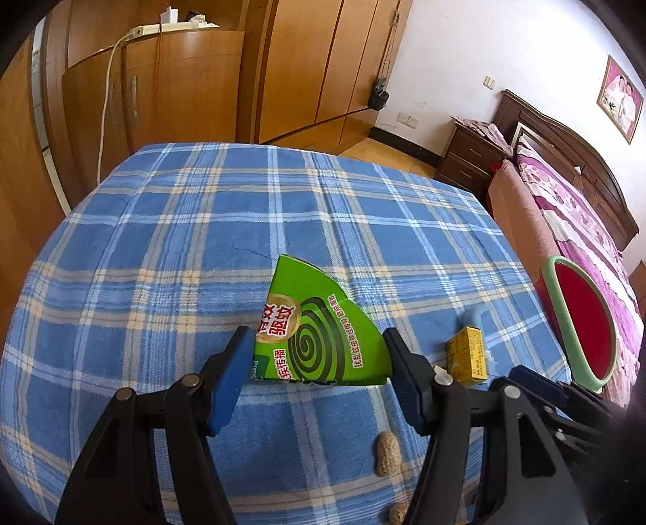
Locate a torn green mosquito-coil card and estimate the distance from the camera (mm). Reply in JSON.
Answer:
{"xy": [319, 323], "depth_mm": 116}

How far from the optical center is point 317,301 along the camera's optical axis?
120 mm

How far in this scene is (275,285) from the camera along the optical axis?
0.378ft

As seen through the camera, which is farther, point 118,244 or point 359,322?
point 118,244

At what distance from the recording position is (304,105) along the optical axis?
0.836 meters

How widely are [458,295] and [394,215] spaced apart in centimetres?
11.2

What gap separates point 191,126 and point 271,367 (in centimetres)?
70.6

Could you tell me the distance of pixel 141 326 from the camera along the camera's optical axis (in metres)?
0.129

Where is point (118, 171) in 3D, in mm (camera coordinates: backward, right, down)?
(-221, -257, -122)

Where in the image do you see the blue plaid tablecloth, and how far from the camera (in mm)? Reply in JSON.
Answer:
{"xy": [182, 242], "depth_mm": 180}

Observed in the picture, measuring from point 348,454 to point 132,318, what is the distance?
0.159 metres

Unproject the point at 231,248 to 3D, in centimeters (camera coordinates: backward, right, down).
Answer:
(-18.7, -6.9, -1.5)

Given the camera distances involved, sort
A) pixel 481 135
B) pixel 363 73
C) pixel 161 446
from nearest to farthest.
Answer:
1. pixel 161 446
2. pixel 363 73
3. pixel 481 135

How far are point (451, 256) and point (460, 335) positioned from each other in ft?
0.371

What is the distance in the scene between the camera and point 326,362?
10.8cm

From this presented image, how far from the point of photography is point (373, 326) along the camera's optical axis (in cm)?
11.3

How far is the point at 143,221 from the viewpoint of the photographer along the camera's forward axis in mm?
183

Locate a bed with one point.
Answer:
(565, 210)

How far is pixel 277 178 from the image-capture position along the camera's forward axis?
263mm

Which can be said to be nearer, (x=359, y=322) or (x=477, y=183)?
(x=359, y=322)
